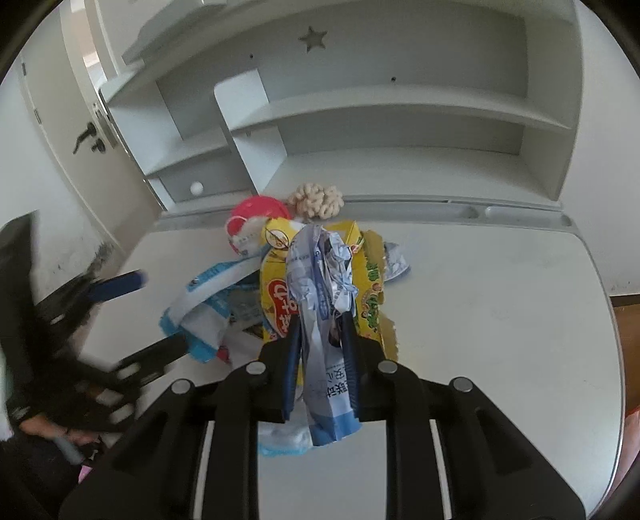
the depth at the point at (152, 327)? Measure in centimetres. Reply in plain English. The point at (152, 327) sits 26.0 centimetres from the camera.
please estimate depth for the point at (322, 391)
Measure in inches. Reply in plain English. The estimated depth of the point at (322, 391) from the camera is 4.1 inches.
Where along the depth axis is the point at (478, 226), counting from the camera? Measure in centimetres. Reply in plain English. The point at (478, 226) sits 24.8 centimetres from the camera.
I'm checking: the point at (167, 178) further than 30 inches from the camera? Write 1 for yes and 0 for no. 0
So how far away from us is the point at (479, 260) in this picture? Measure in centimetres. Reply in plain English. The camera sees the point at (479, 260) at a depth of 22.0 centimetres.
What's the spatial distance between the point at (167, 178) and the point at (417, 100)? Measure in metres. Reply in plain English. Going straight from the point at (167, 178) to the point at (417, 100) covers 0.468 metres.
